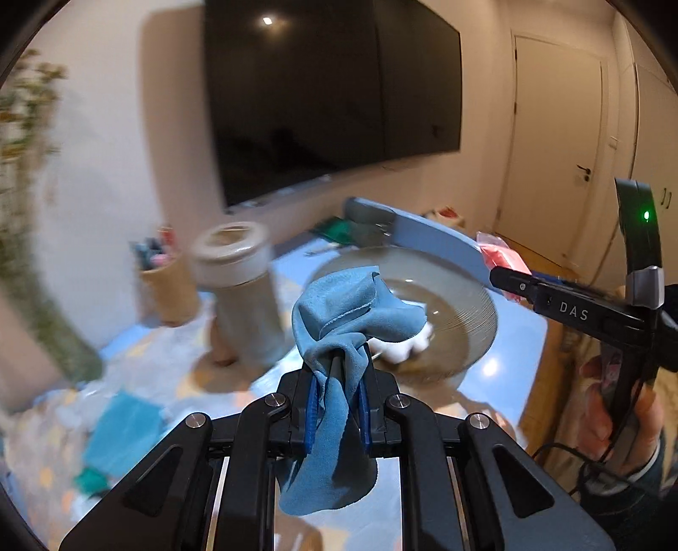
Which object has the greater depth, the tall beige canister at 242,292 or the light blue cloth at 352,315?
The tall beige canister.
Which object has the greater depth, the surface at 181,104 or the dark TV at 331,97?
The dark TV at 331,97.
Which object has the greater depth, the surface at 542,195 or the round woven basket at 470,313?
The surface at 542,195.
